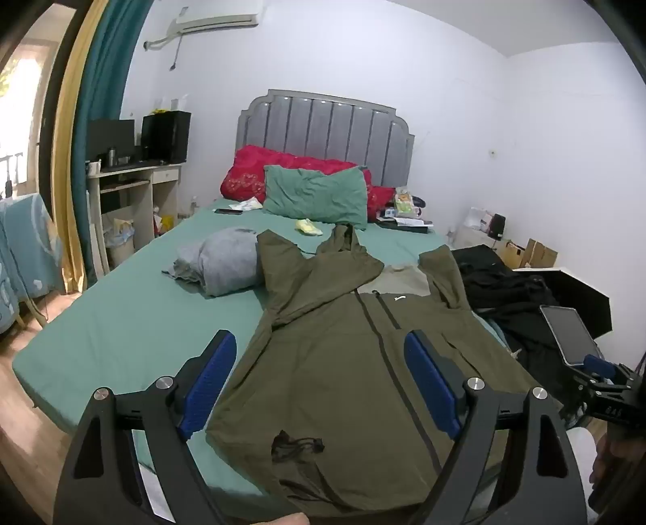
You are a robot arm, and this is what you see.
<question>What's the spatial distance between the folded grey garment @ (x=226, y=263) and the desk @ (x=133, y=182)? A rough figure will do. Tell me briefly.</question>
<answer>1415 millimetres or so.</answer>
<question>What's the spatial distance between the green bed @ (x=133, y=323) and point (x=521, y=368)? A rough figure will do. Tell me briefly.</question>
<answer>867 millimetres or so.</answer>
<question>What's the spatial distance between the olive-green hooded jacket @ (x=335, y=355) and point (x=415, y=147)? A rough figure will do. Tell me briefly.</question>
<answer>2049 millimetres or so.</answer>
<question>What's the spatial distance between point (x=318, y=207) and point (x=446, y=154)? A rough figure will do. Tell me briefly.</question>
<answer>1495 millimetres or so.</answer>
<question>What's the spatial distance between point (x=260, y=226) and point (x=153, y=263)? A rough figure will do. Tell me briefly.</question>
<answer>569 millimetres or so.</answer>
<question>At what distance from the camera does point (x=446, y=154) appear? A rough figure will do. Answer in a sentence.</question>
<answer>The depth is 1930 millimetres.</answer>
<question>The desk @ (x=133, y=182) and the folded grey garment @ (x=226, y=263): which one is nearer to the camera? Answer in a sentence.</question>
<answer>The closer one is the folded grey garment.</answer>
